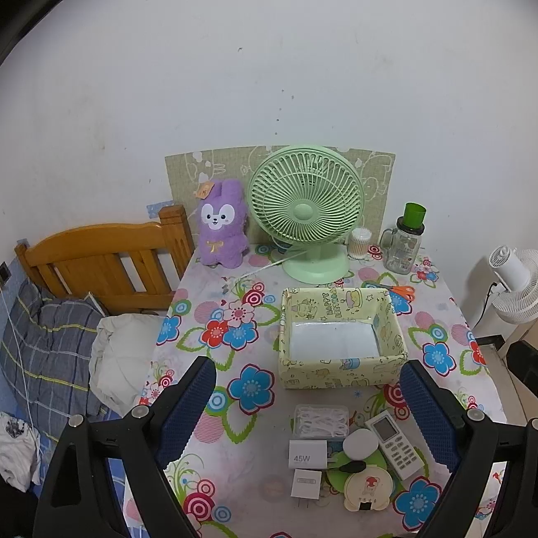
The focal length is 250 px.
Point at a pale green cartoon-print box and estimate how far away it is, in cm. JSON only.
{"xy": [369, 305], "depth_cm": 48.7}
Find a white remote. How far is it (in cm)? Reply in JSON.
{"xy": [399, 451], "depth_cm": 32.0}
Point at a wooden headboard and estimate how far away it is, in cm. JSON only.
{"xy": [95, 270], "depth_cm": 69.4}
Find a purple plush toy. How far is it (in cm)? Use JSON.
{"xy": [222, 212], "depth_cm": 57.7}
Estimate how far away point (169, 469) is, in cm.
29.0
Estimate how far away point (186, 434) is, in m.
0.08
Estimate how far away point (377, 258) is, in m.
0.70
